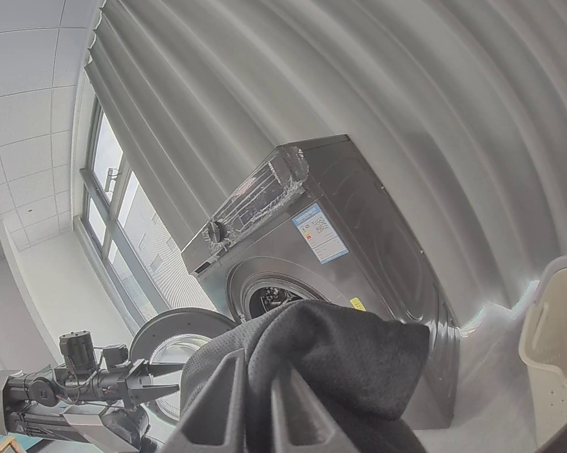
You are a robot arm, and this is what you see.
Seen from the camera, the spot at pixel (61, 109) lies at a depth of 1.61 m.
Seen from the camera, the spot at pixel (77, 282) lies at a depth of 2.88 m.
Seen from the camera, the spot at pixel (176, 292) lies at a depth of 2.48 m.
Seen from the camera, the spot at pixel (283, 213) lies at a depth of 0.48 m.
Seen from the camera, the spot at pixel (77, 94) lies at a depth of 1.63 m.
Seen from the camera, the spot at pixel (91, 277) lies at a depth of 3.06 m.
